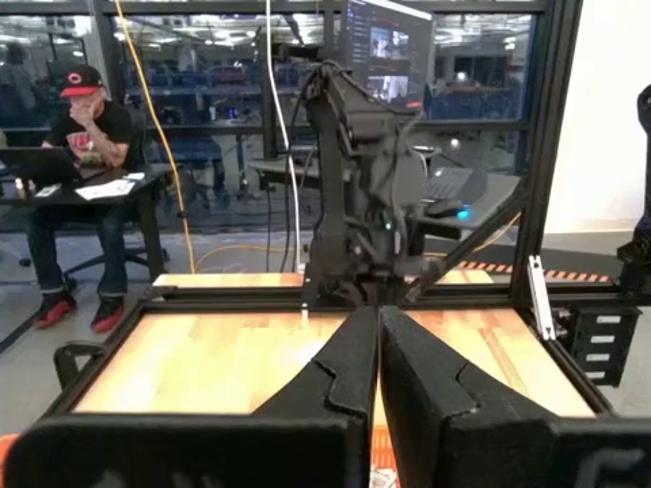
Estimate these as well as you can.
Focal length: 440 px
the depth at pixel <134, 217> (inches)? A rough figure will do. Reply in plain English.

Looking through the camera, pixel <134, 217> is about 84 in away.

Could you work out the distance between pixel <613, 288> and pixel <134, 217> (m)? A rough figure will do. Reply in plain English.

The straight-line distance between pixel <613, 288> and pixel <134, 217> is 2.00 m.

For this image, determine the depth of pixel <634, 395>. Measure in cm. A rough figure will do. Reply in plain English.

From where the picture was taken, pixel <634, 395> is about 178 cm away.

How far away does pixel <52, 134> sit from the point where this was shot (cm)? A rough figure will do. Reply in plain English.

The estimated depth of pixel <52, 134> from the camera is 212 cm.

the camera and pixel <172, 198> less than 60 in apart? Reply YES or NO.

NO

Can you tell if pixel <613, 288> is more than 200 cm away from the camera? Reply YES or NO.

NO

